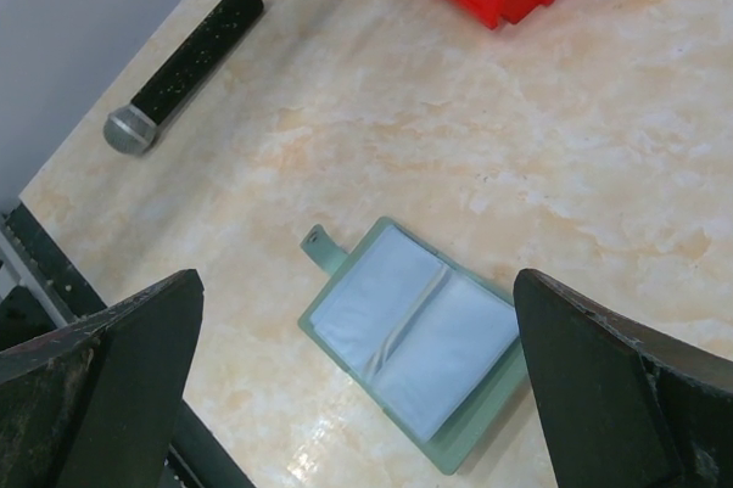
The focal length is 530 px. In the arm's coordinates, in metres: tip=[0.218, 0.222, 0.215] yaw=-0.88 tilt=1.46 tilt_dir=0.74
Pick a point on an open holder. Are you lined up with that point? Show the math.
Open holder: at (414, 343)
Where the gripper would land if lowered vertically: (500, 411)
Offset right in the image ≈ -0.049 m
Offset up in the image ≈ 0.046 m
Image right, in the arm's axes = (cos(yaw), sin(yaw)) = (cos(-0.88), sin(-0.88)) = (0.637, -0.771)
Image up, in the arm's axes = (-sin(yaw), cos(yaw)) = (0.771, 0.637)
Move = offset right · image right + offset up · image up = -0.049 · (0.637, -0.771) + 0.046 · (0.771, 0.637) = (0.004, 0.067) m
New position = tip + move = (0.218, 0.222) + (0.004, 0.067) = (0.222, 0.289) m
Length of the move = √(0.004² + 0.067²) = 0.067 m
Lined up (within 0.02 m)? 0.067 ≥ 0.02, so no
